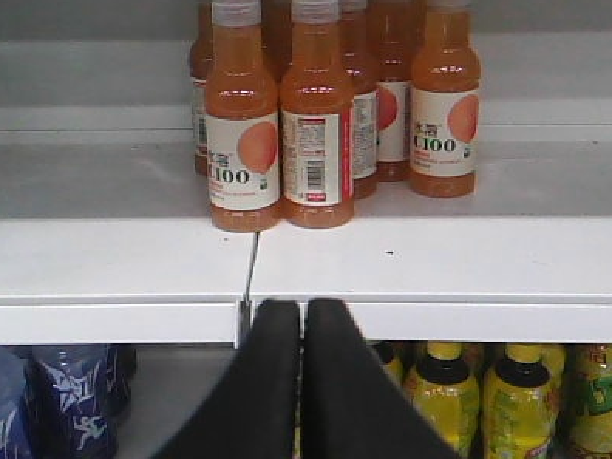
The spot at pixel <523, 178> lies at roughly 0.767 meters from the camera.
The distance from the camera to the spot at pixel <422, 439> is 0.081 meters.
Along the camera's viewing axis, the spot at pixel <48, 413> is 0.786 meters out.
In the real scene, the spot at pixel <598, 456> and the spot at pixel <48, 413> are separated by 0.552 meters, point to point.
Between the spot at pixel <598, 456> and the spot at pixel <209, 292>, the lens is nearest to the spot at pixel <209, 292>.
From the lens, the spot at pixel <323, 6> is about 0.606 meters away.
